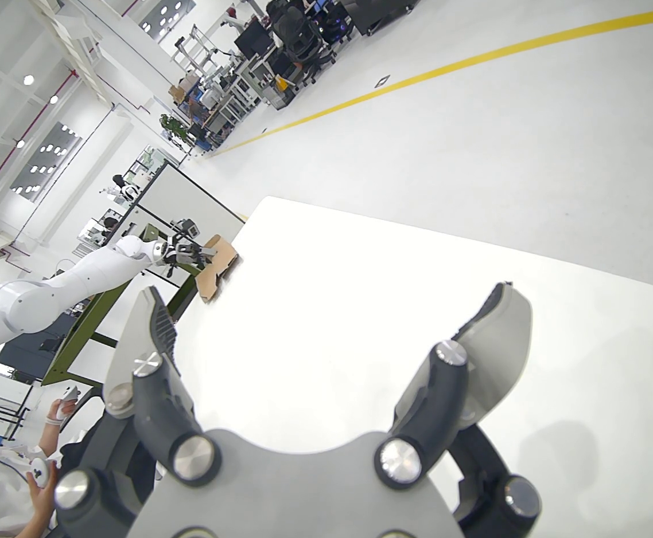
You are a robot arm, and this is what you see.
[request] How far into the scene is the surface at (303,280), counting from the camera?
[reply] 19.4 inches
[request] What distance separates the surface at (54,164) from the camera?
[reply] 178.0 inches
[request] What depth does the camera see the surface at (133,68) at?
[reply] 146.1 inches
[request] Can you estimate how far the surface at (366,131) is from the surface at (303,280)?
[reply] 71.9 inches
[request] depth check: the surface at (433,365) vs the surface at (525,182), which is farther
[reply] The surface at (525,182)
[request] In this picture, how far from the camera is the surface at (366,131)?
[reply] 77.5 inches
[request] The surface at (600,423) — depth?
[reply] 6.9 inches
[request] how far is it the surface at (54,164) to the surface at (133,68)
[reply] 98.7 inches
